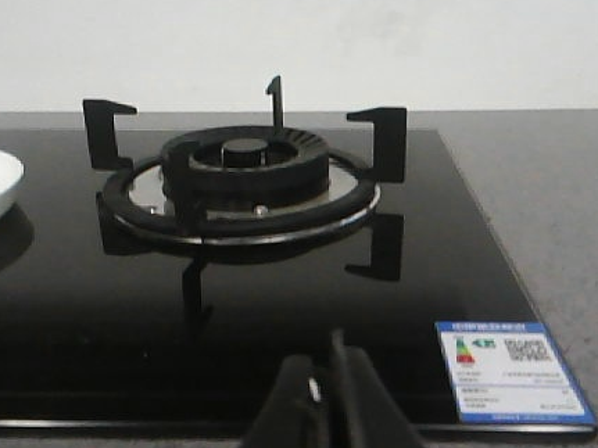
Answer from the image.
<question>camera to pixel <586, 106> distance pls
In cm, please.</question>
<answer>69.7</answer>
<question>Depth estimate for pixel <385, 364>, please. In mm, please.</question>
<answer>270</answer>
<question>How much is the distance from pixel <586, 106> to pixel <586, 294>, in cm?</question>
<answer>42.3</answer>
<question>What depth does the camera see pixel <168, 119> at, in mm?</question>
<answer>680</answer>
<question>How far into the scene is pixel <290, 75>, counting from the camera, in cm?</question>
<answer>69.6</answer>
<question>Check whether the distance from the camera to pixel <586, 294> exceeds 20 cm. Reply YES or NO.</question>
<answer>YES.</answer>
